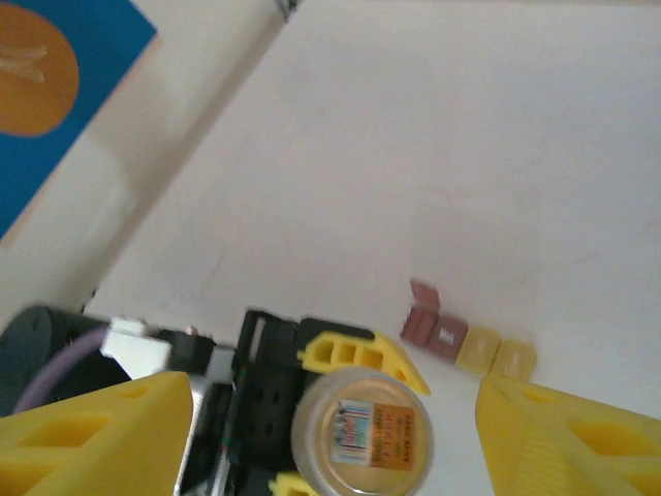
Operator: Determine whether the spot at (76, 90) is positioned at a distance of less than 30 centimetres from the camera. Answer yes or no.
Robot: no
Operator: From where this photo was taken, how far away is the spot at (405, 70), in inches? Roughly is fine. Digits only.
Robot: 22
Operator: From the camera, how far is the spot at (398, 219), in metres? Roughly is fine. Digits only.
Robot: 0.47
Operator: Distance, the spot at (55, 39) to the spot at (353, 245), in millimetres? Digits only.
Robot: 498
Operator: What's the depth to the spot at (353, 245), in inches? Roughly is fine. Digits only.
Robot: 19
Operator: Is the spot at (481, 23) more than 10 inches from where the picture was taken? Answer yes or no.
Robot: yes
